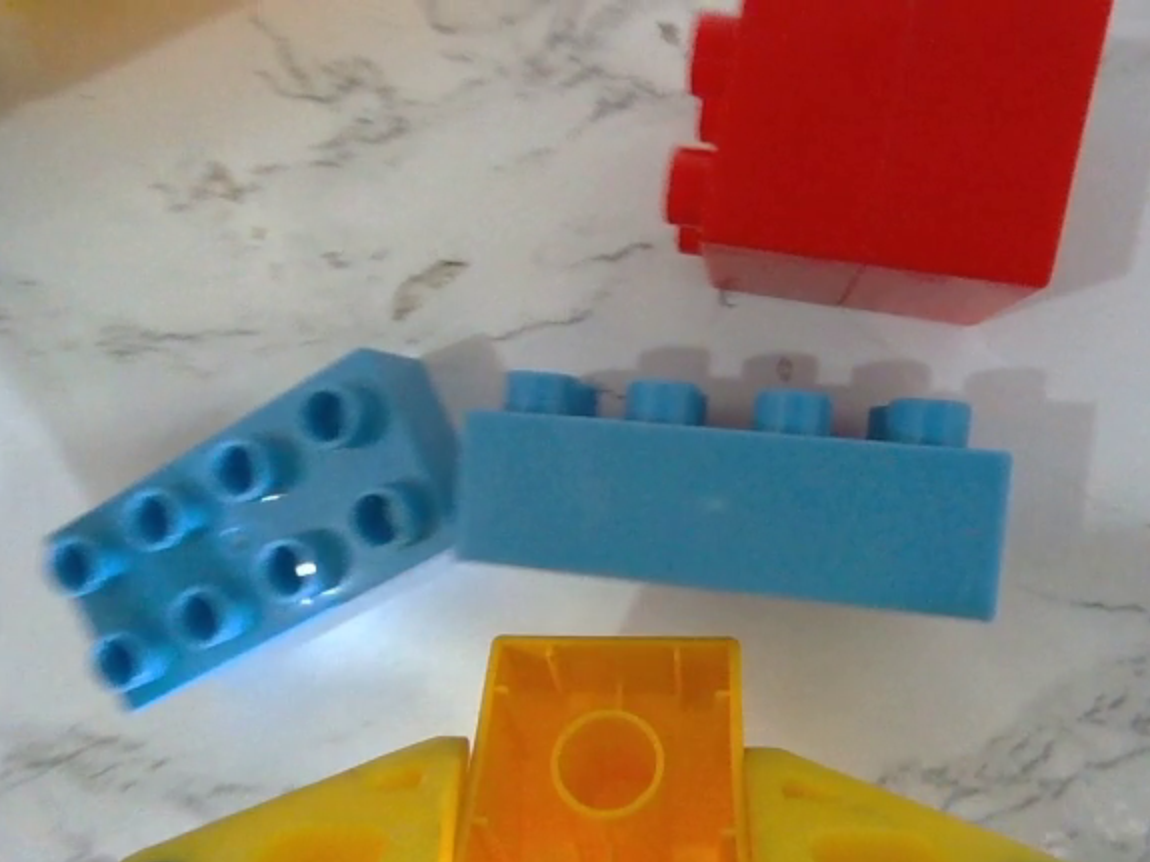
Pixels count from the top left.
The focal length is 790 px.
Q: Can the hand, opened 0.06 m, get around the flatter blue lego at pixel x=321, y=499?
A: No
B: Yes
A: B
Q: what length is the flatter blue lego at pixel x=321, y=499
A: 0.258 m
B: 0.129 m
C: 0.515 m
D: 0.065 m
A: D
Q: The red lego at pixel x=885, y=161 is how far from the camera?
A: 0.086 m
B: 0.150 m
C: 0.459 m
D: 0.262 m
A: A
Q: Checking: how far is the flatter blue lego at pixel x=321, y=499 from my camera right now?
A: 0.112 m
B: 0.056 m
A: A
